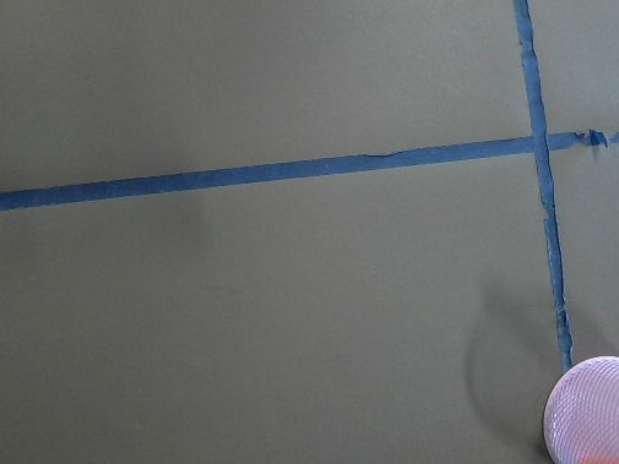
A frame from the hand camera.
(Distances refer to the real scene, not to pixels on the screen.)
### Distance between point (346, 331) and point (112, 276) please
0.139 meters.

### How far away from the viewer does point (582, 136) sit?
0.352 meters.

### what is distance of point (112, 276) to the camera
0.334 meters.

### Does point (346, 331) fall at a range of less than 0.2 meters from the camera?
No.

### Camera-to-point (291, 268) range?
0.340 meters.

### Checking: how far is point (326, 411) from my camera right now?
0.338 meters.

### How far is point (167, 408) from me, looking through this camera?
0.333 meters.

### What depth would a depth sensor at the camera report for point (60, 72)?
0.335 meters.

